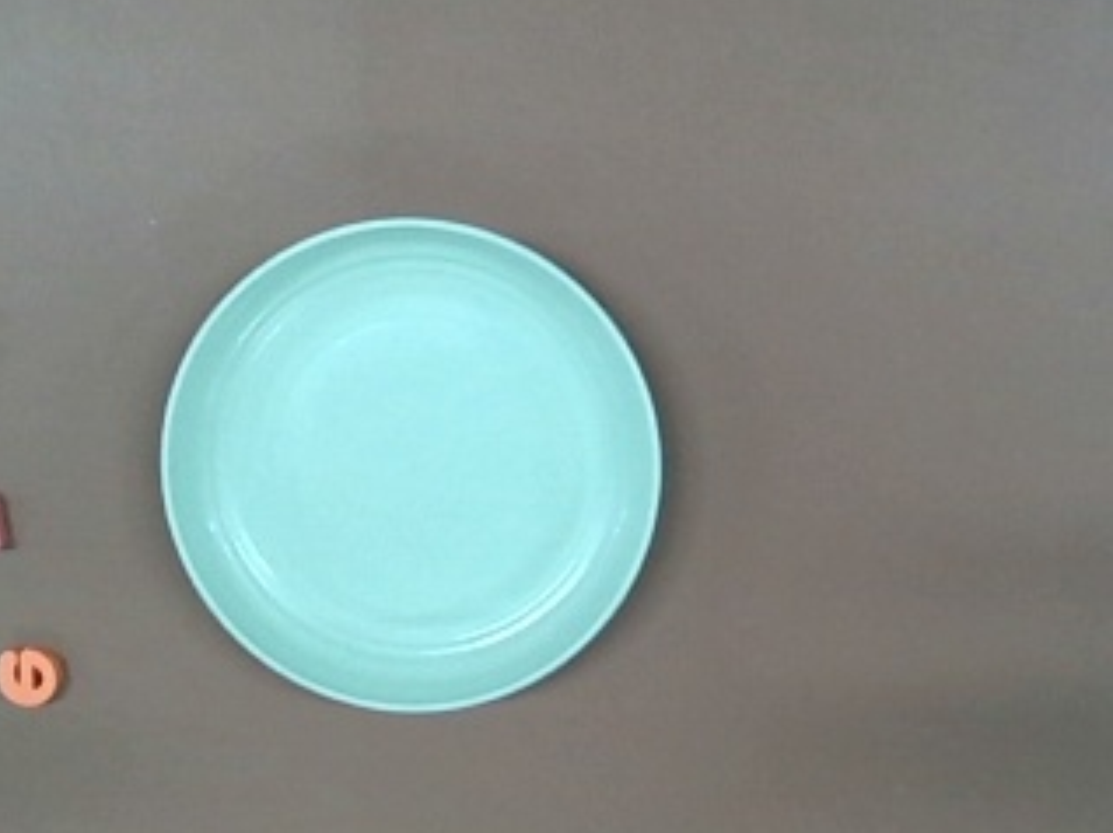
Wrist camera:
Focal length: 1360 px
Question: How much is the width of the blue plate?
Answer: 19.7 cm.

